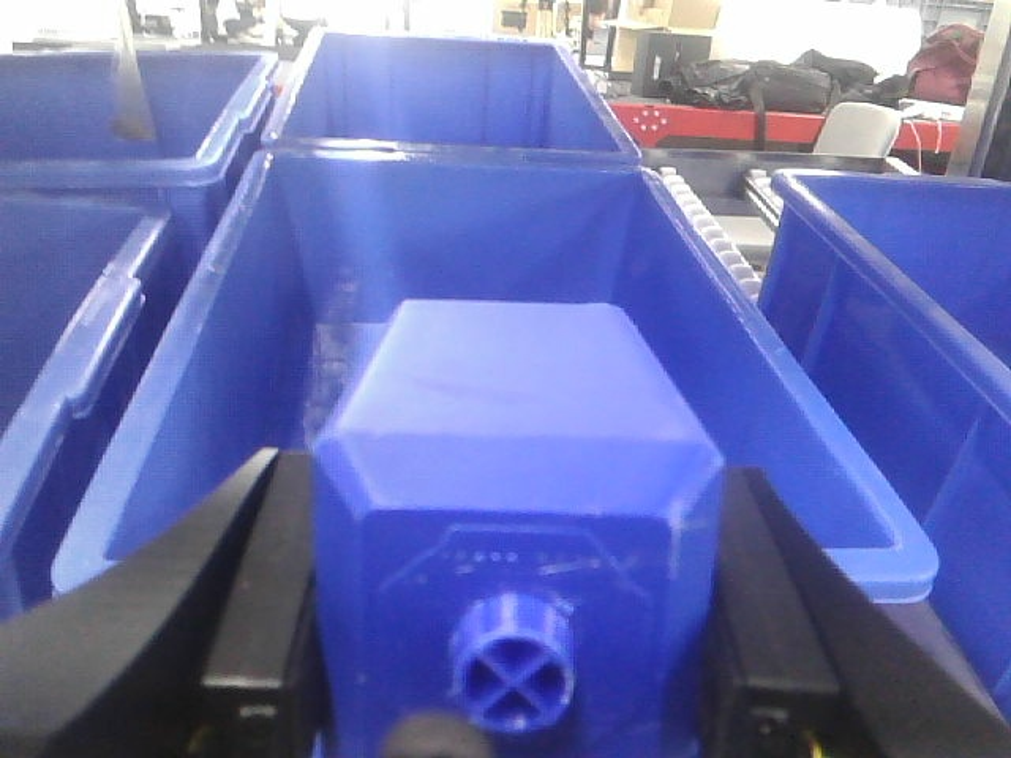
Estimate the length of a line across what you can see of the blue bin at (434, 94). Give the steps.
Actual size ≈ 34.1 cm
Edge pixels: (287, 87), (604, 103)
Size in the image = sqrt((604 - 287)^2 + (103 - 87)^2) = 317 px
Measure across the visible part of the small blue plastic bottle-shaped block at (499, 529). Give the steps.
Actual size ≈ 4.1 cm
Edge pixels: (318, 529), (716, 529)
Size in the image = 716 - 318 = 398 px
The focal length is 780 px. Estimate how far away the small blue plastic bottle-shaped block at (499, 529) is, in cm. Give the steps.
Distance from the camera = focal length * actual size / size in the image = 780 * 4.1 / 398 = 8.0 cm
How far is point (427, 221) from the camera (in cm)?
70.2
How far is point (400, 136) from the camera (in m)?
1.095
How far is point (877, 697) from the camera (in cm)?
6.8
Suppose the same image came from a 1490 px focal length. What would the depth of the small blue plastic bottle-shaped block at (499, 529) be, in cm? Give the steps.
Distance from the camera = focal length * actual size / size in the image = 1490 * 4.1 / 398 = 15.3 cm
